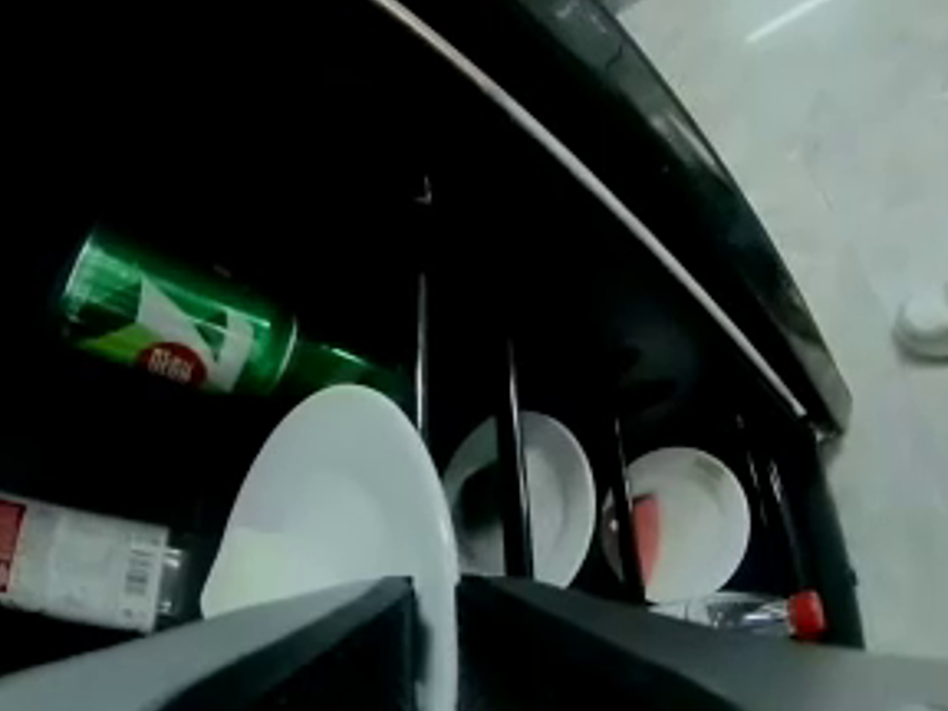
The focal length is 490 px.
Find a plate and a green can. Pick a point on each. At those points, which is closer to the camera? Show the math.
Plate: at (557, 469), depth ≈ 33.4 cm
Green can: at (139, 311), depth ≈ 20.6 cm
Comparison: 20.6 < 33.4
Closer: green can
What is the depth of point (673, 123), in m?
0.215
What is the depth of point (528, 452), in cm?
35.4
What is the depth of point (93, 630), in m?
0.226
